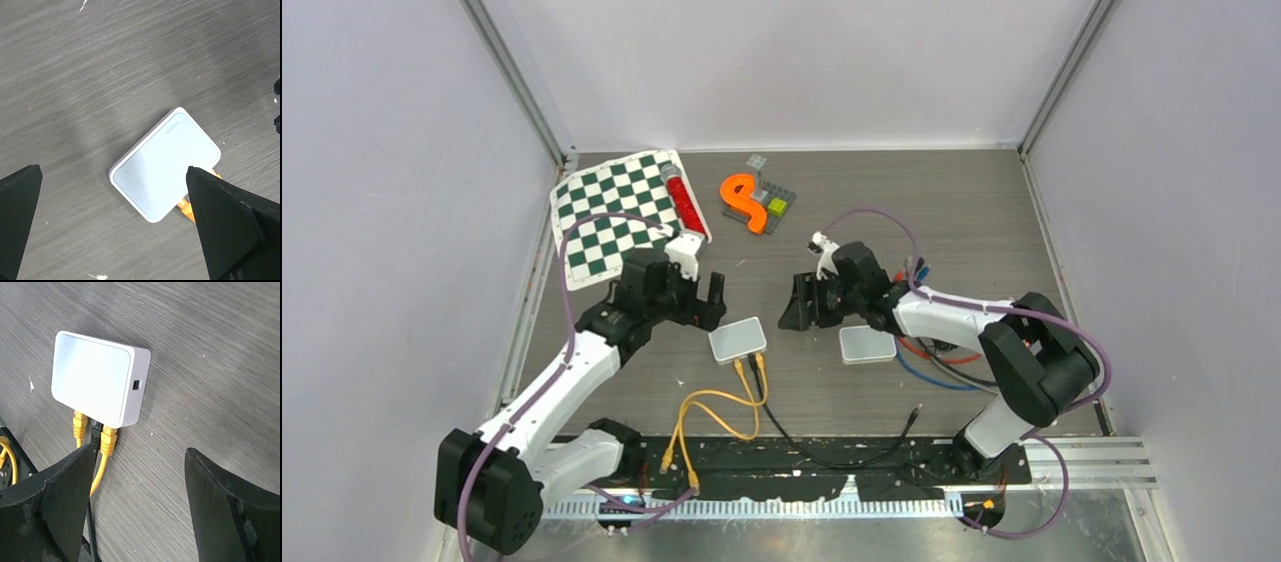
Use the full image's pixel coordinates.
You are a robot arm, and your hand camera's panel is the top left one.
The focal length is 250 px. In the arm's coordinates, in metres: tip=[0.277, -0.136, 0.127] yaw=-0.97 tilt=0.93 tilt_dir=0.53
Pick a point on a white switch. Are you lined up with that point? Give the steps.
White switch: pixel (165, 164)
Spot straight below the gripper: (104, 164)
Error right in the image ~ 0.059 m
Error up in the image ~ 0.001 m
Image right, in the arm's axes = (cos(yaw), sin(yaw)) = (cos(-0.97), sin(-0.97)) = (0.565, -0.825)
Image up, in the arm's axes = (-sin(yaw), cos(yaw)) = (0.825, 0.565)
Move = error right * image right + error up * image up = 0.059 * (0.565, -0.825) + 0.001 * (0.825, 0.565) = (0.034, -0.048) m
New position = tip + move = (0.277, -0.136) + (0.034, -0.048) = (0.311, -0.184) m
Length of the move = sqrt(0.034**2 + (-0.048)**2) = 0.059 m
Lined up (within 0.02 m)? 0.059 >= 0.02, so no
